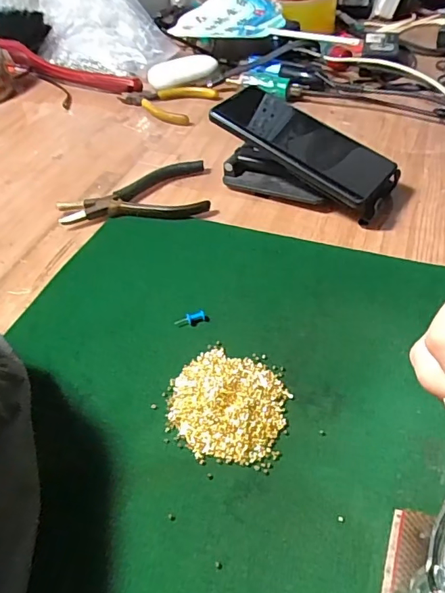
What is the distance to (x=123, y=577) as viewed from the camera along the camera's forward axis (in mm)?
240

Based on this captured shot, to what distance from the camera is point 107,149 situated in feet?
1.736

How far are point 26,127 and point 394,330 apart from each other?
49.7 centimetres

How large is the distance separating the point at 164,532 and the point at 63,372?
5.19 inches

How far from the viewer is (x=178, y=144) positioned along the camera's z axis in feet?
1.734

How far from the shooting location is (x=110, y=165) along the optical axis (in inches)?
19.94

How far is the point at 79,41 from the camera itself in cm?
67.3

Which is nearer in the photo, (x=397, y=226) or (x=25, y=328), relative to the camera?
(x=25, y=328)

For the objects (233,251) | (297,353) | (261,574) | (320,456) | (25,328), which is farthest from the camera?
(233,251)

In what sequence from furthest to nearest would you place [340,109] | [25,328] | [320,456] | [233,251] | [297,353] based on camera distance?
[340,109]
[233,251]
[25,328]
[297,353]
[320,456]

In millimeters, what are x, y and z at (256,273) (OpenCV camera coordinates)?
(28, -19, 385)

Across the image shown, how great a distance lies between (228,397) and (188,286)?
116mm

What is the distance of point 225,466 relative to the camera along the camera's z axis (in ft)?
0.895

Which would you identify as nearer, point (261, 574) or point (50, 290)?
point (261, 574)

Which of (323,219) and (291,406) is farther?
(323,219)

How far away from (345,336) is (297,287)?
58 mm

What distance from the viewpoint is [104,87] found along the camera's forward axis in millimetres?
636

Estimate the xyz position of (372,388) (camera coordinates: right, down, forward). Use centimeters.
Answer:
(9.5, 5.9, 30.1)

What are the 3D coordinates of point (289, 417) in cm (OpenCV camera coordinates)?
(4.1, 7.4, 29.0)

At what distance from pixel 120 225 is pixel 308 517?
11.63 inches

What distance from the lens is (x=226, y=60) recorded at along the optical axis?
0.654 meters

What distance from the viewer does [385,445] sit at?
0.274 m

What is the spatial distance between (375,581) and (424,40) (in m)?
0.719
